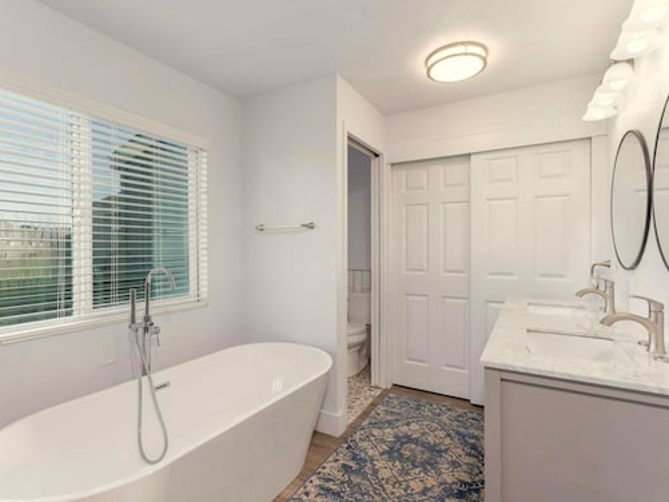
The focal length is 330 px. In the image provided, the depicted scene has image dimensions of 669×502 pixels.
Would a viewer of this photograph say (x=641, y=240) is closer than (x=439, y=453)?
Yes

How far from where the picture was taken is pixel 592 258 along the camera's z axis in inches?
93.5

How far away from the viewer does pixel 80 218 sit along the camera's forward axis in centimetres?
178

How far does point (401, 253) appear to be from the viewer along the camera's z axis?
3.09 meters

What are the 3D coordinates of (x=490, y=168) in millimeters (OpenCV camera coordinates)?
(1247, -653, 2691)

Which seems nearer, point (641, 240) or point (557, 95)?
point (641, 240)

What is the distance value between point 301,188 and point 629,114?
1.97 m

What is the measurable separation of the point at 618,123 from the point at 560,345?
1442 mm

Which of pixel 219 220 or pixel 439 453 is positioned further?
pixel 219 220

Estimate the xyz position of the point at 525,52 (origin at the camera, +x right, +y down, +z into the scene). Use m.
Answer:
(1.17, -1.21, 2.08)

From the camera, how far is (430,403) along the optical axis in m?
2.73

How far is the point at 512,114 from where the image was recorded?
2572 millimetres

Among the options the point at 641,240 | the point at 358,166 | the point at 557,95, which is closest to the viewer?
the point at 641,240

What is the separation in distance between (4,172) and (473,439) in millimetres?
2987

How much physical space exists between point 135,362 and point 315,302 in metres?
1.18

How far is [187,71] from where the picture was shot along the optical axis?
2272mm

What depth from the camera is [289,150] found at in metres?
2.50

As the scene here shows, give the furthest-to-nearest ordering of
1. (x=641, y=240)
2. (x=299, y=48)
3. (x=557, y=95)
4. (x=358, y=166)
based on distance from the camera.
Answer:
(x=358, y=166)
(x=557, y=95)
(x=299, y=48)
(x=641, y=240)

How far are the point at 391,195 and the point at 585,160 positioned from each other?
144 cm

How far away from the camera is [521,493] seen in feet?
4.05

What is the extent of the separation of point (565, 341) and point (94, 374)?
2439 mm

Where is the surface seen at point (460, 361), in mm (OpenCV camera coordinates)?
(1066, 941, 2836)

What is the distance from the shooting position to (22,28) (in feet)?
5.10
